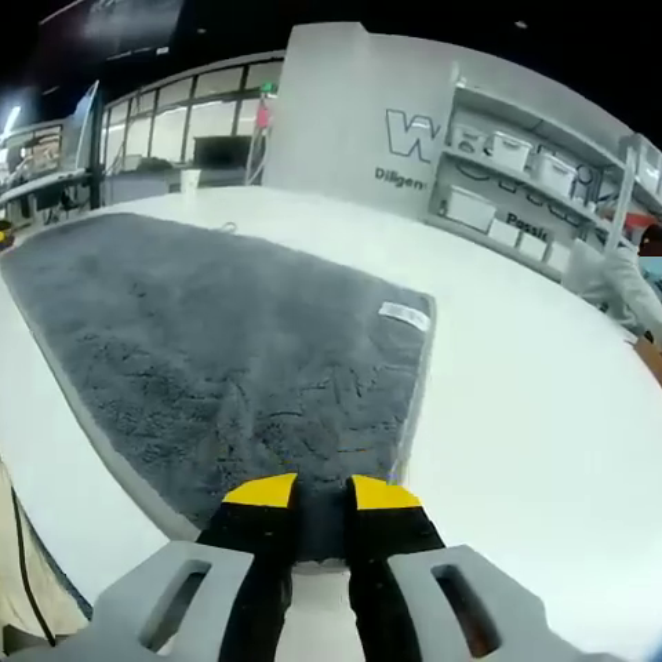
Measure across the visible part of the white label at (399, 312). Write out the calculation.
Real size ≈ 5.3 cm
Edges: (380, 305), (429, 324)
Apparent size = √((429 - 380)² + (324 - 305)²) = 53 px
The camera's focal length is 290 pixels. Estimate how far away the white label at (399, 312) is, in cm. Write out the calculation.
Distance from the camera = focal length × real size / apparent size = 290 × 5.3 / 53 = 29.0 cm
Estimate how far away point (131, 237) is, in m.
0.374
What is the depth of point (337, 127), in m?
2.178
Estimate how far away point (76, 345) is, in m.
0.168
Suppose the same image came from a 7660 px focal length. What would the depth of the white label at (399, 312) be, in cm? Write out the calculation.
Distance from the camera = focal length × real size / apparent size = 7660 × 5.3 / 53 = 766.0 cm
